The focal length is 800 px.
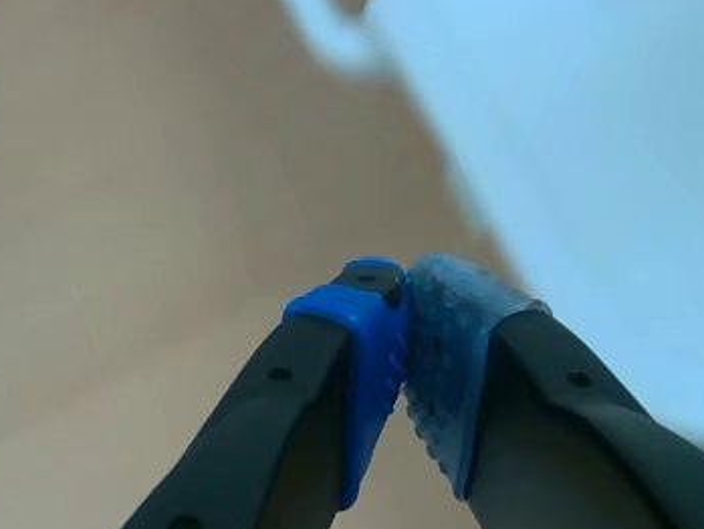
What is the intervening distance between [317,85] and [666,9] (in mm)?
342

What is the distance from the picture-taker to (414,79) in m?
0.312

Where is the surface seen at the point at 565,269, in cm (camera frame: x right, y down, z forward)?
(7.2, 0.2, 27.0)

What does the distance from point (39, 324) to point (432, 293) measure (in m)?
0.557

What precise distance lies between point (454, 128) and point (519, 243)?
5.3cm

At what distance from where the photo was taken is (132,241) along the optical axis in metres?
0.611

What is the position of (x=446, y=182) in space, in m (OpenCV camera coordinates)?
(0.064, -0.056, 0.543)

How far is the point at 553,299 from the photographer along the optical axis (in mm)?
268

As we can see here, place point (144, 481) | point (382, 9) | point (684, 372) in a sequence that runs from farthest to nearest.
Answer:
point (144, 481), point (382, 9), point (684, 372)

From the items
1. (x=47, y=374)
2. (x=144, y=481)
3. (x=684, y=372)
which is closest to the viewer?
(x=684, y=372)

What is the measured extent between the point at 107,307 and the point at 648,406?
1.467ft

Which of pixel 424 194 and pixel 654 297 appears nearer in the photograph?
pixel 654 297

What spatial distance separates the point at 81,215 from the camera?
2.084 feet

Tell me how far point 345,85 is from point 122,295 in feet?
0.759

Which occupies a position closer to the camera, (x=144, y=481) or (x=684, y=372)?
(x=684, y=372)

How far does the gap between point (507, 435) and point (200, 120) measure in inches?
22.02

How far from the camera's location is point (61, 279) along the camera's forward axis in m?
0.620

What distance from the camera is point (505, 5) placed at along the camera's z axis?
1.023 ft

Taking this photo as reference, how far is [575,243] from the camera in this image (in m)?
0.272

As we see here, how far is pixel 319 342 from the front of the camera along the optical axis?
0.341ft

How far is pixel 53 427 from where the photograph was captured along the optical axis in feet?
1.902

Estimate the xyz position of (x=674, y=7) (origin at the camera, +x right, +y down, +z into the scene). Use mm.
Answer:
(118, -94, 292)

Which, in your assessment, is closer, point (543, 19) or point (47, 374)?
point (543, 19)
